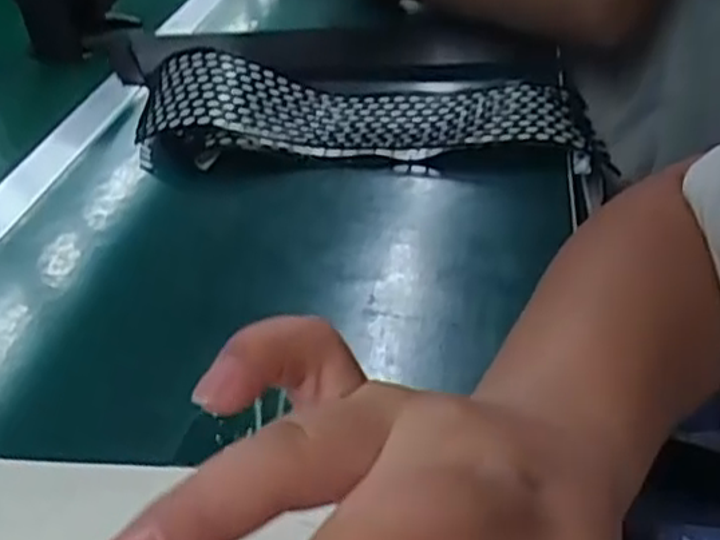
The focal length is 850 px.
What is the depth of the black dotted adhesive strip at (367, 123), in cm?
61.4
